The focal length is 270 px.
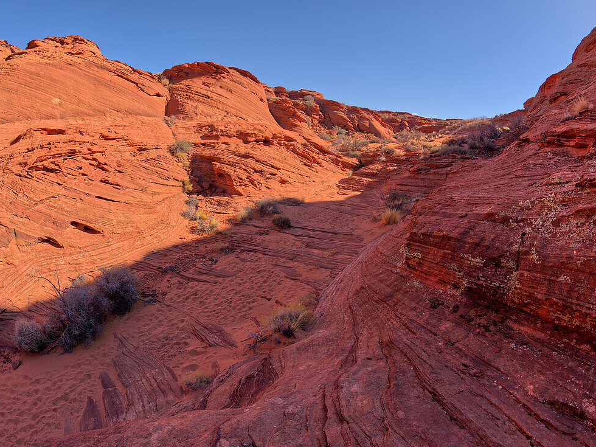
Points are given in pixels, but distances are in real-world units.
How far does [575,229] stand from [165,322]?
20.8 feet

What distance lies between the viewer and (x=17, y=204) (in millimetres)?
7175

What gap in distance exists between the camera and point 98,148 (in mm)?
10072

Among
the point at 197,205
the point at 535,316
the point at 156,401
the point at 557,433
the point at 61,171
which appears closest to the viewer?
the point at 557,433

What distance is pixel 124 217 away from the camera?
8742 millimetres

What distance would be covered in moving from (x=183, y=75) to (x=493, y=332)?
990 inches

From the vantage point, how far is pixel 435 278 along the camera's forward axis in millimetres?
3195

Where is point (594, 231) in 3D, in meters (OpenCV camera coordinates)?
(2.23, 0.06, 2.11)

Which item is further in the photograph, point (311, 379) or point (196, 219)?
point (196, 219)

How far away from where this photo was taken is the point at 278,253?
8481 millimetres

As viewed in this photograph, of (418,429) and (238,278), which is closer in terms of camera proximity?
(418,429)

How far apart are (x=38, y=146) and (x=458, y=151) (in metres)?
17.5

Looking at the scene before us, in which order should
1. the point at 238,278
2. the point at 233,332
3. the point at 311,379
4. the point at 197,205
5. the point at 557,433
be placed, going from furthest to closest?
the point at 197,205
the point at 238,278
the point at 233,332
the point at 311,379
the point at 557,433

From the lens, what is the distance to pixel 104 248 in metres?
7.64

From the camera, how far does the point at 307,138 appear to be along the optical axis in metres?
19.5

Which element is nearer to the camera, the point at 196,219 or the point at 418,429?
the point at 418,429

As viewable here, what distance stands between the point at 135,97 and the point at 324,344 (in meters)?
18.4

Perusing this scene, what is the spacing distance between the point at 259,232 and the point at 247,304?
166 inches

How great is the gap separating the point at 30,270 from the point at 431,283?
339 inches

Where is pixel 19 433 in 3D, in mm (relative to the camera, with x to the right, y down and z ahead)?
(-3822, 2876, 3487)

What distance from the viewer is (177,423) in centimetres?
224

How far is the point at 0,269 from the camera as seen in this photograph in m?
5.84

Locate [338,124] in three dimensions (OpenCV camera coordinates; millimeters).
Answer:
(4841, -12039, 32740)
